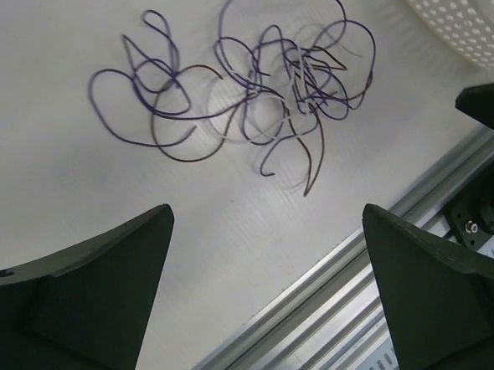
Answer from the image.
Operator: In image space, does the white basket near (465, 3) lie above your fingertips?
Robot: yes
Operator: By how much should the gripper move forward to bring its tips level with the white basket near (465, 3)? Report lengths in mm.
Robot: 192 mm
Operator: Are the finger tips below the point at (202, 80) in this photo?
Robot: yes
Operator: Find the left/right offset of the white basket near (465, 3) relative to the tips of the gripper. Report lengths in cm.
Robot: 16.0 cm right
